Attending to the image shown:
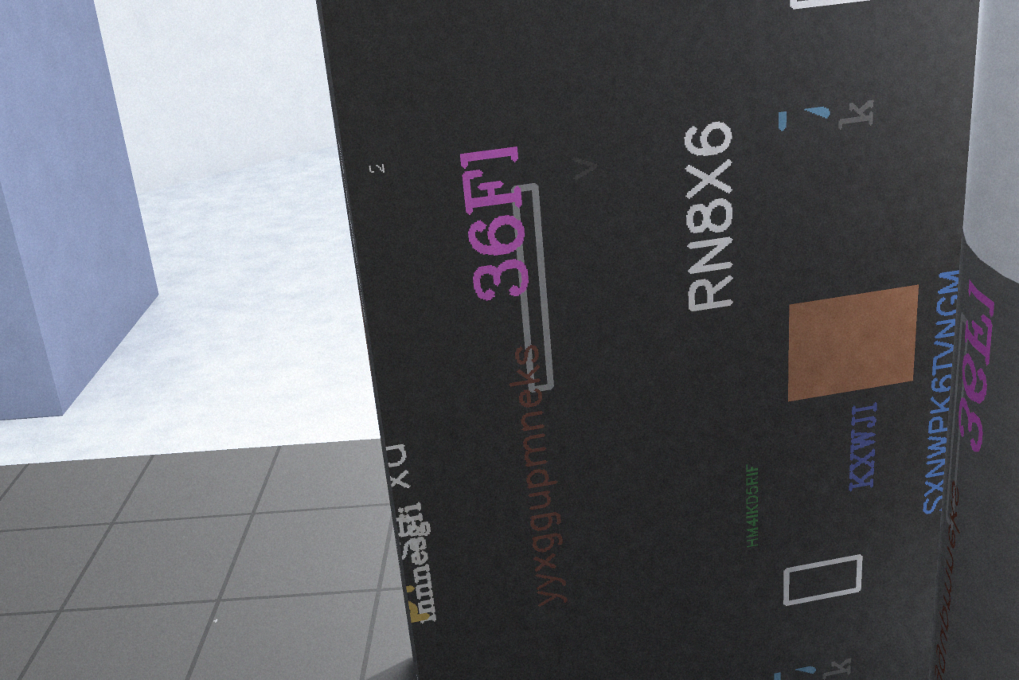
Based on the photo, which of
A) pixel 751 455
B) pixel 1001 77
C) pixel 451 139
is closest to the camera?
pixel 1001 77

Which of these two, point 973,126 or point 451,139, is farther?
point 451,139

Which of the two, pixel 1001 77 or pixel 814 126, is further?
pixel 814 126

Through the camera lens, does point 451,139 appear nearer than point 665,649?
Yes

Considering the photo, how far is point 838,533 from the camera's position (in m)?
0.287

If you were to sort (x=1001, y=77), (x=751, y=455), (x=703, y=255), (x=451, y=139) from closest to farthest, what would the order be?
1. (x=1001, y=77)
2. (x=451, y=139)
3. (x=703, y=255)
4. (x=751, y=455)

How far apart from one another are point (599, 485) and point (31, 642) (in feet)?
0.688

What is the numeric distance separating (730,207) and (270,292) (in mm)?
2352

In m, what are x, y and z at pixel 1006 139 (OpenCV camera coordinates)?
(0.072, -0.029, 0.167)

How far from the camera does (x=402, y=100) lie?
22.6cm

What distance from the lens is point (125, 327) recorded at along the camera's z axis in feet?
7.718

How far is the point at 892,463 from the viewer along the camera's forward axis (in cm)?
28.2

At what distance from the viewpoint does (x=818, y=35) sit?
23.7cm

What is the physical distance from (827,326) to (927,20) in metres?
0.069

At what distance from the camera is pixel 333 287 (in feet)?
8.271

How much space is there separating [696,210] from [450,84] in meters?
0.060

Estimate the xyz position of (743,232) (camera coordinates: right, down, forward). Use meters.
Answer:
(0.051, -0.023, 0.251)

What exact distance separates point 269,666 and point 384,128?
0.190 metres

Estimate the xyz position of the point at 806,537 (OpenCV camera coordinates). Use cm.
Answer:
(7.4, 4.9, 28.6)

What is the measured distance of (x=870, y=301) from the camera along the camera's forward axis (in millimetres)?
263

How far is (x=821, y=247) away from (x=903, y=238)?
0.064ft

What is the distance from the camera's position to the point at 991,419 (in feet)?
0.597

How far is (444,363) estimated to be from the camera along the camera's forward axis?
9.82 inches
